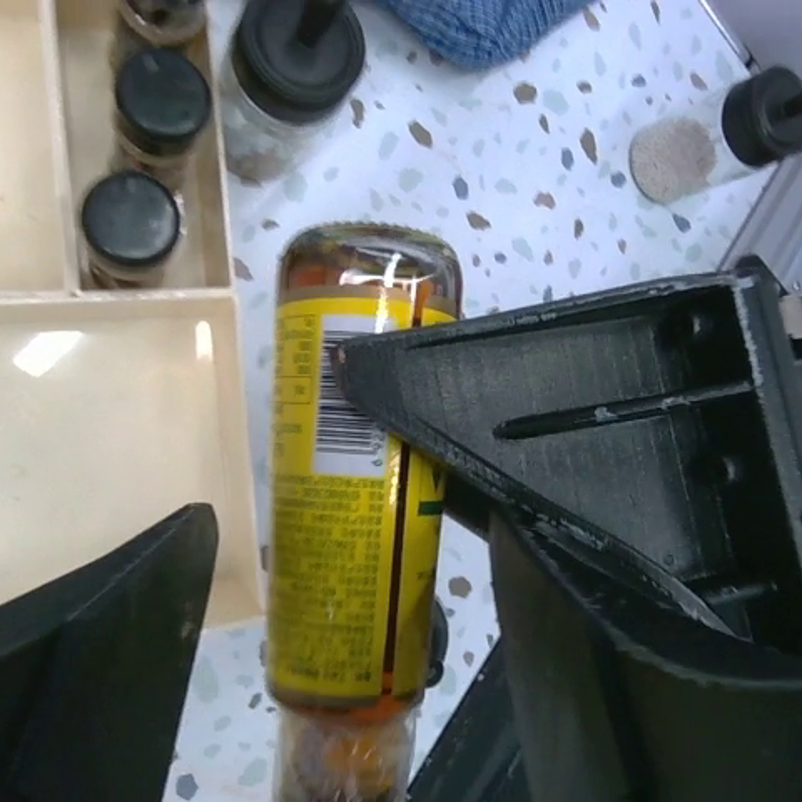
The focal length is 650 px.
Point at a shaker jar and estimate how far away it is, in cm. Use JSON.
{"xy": [727, 136], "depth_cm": 45.0}
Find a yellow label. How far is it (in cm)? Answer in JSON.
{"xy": [345, 503], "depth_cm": 13.4}
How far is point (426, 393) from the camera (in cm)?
12.9
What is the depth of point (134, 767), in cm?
9.7
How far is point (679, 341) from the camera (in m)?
0.135
